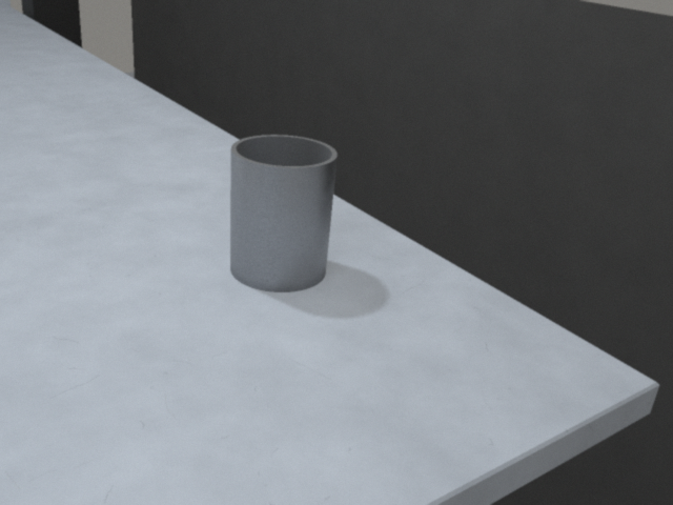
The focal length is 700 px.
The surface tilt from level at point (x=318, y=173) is 90 degrees.
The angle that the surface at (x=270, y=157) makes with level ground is 90 degrees.
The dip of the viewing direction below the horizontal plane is 26 degrees.
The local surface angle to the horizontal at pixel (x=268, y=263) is 89 degrees.
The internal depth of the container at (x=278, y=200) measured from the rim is 10.7 centimeters.
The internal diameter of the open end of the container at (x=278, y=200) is 8.0 centimeters.
